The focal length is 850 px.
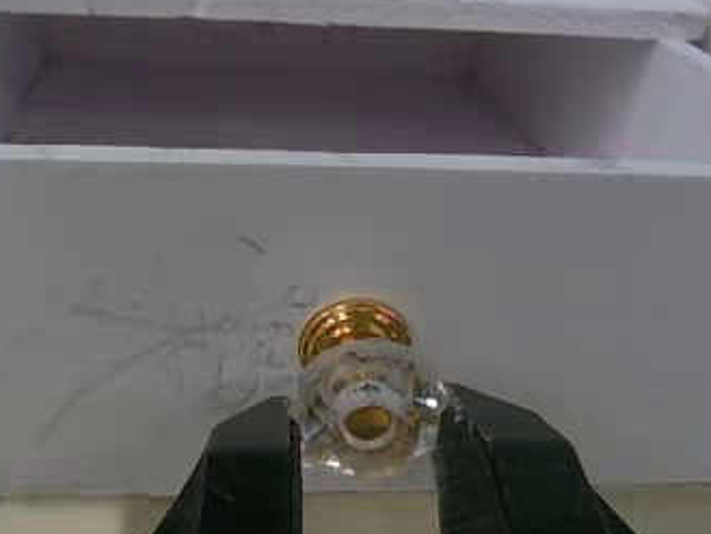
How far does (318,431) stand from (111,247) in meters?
0.032

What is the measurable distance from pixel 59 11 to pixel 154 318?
0.240ft

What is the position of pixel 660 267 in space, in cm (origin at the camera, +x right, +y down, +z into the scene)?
(3.7, 0.0, 10.8)

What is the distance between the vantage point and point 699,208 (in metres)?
0.105

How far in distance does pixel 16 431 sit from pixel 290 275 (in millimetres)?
43

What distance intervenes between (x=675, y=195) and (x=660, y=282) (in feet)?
0.038

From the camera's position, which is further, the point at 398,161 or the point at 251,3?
the point at 251,3

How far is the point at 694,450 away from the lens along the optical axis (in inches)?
5.00

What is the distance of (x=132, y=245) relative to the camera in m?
0.098

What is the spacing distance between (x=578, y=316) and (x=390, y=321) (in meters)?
0.024

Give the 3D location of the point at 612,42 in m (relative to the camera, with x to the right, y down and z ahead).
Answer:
(0.054, -0.048, 0.192)

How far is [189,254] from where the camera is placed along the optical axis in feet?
0.325

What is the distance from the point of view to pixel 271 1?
0.153 meters

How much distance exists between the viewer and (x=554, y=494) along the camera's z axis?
7.1cm

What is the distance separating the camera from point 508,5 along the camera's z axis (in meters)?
0.163

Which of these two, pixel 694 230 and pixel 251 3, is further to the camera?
pixel 251 3

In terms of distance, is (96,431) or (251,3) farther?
(251,3)

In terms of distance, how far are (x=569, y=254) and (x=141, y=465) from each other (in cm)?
6.2

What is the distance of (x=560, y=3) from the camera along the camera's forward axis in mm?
167

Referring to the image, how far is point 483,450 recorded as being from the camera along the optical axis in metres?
0.080

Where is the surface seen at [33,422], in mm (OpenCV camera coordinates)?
(-43, 20, 108)
